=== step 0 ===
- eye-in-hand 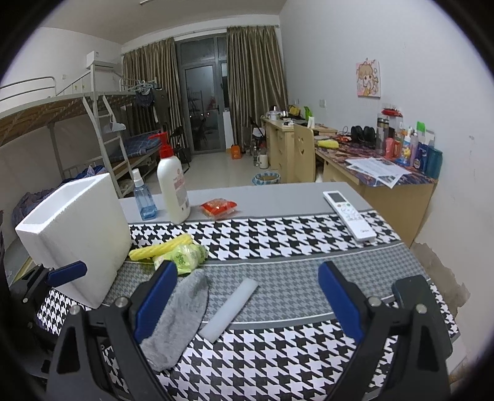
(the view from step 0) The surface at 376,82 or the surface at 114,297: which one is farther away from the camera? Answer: The surface at 376,82.
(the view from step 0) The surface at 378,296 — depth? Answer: ~209 mm.
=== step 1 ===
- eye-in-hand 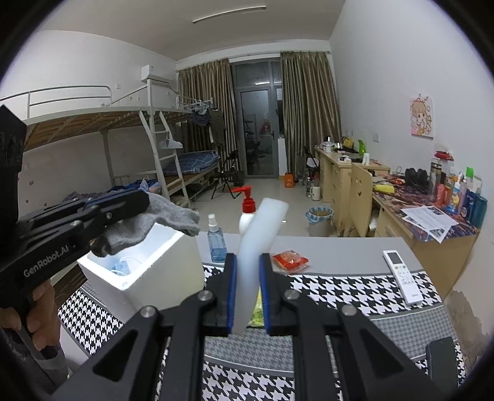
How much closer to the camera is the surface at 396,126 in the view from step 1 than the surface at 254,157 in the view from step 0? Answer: 1905 mm.
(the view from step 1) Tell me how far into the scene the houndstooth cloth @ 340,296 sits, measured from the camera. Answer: ~329 mm.
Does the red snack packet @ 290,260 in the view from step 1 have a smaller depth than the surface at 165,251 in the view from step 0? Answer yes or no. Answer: No.
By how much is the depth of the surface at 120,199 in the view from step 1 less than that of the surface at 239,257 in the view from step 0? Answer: 194 mm.
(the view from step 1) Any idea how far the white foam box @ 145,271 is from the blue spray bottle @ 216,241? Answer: ~253 mm.
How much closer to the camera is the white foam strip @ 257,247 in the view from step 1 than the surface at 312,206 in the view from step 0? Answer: 304 mm.
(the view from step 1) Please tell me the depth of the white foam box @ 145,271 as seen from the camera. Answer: ~215 mm.
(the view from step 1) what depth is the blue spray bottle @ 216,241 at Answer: ~460 mm.
